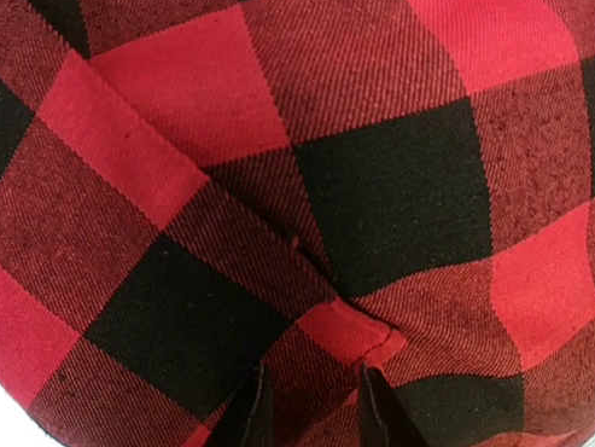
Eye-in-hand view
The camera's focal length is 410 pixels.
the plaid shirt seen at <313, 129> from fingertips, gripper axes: left 0 centimeters, up 6 centimeters, forward 1 centimeter
